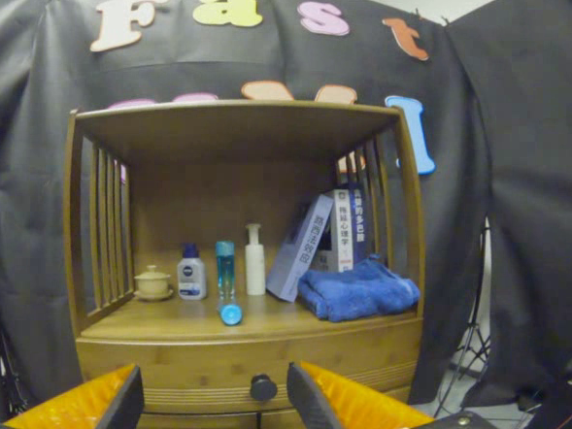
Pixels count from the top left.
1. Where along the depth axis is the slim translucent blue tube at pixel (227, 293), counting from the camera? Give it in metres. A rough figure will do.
0.68 metres
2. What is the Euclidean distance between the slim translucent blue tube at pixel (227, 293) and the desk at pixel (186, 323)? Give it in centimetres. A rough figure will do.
23 centimetres
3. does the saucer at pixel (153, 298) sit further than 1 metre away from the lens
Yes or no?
no
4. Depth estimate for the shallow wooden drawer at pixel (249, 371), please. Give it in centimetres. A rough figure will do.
40 centimetres
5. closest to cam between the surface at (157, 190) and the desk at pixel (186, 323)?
the desk at pixel (186, 323)
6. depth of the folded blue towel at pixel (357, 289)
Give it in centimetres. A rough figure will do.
47 centimetres
